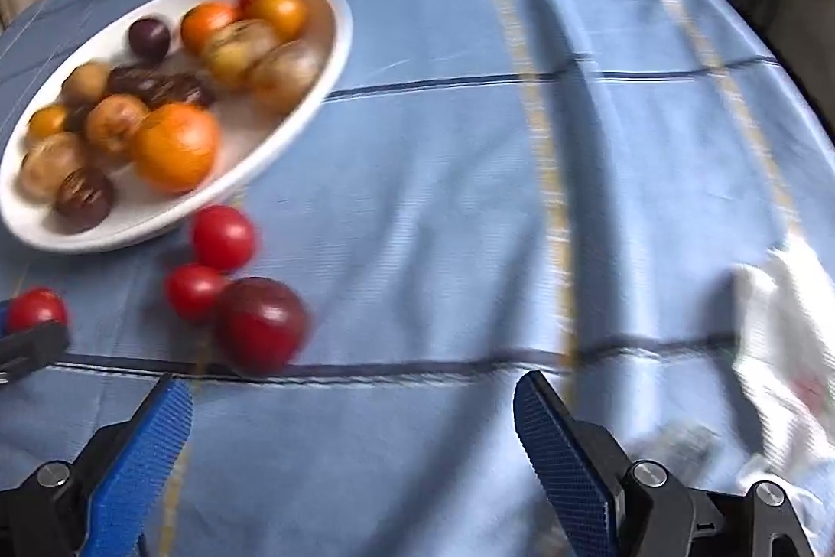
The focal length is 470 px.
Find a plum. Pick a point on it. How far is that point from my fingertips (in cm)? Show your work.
Where the fingertips would meet: at (359, 382), depth ~ 12.9 cm
Plum: at (261, 323), depth ~ 16.6 cm
Ahead = object depth - fingertip depth = 16.6 - 12.9 = 3.7 cm
Right of the fingertips ~ -3.5 cm
Down from the fingertips ~ -1.1 cm
Total distance = sqrt(ahead**2 + right**2 + down**2) = sqrt(3.7**2 + (-3.5)**2 + (-1.1)**2) = 5.2 cm
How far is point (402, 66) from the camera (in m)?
0.266
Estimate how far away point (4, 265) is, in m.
0.262
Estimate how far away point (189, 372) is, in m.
0.195
